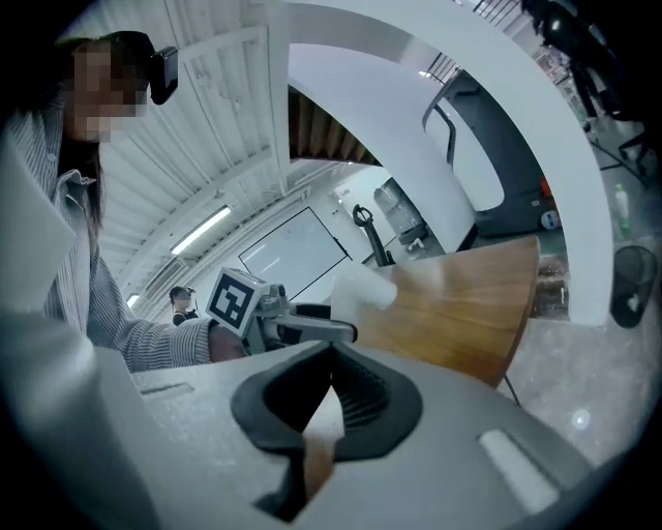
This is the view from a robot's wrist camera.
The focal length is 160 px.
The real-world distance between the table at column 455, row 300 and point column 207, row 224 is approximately 2.88 m.
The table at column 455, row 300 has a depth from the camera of 0.25 m.
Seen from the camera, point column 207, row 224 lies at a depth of 2.01 m.
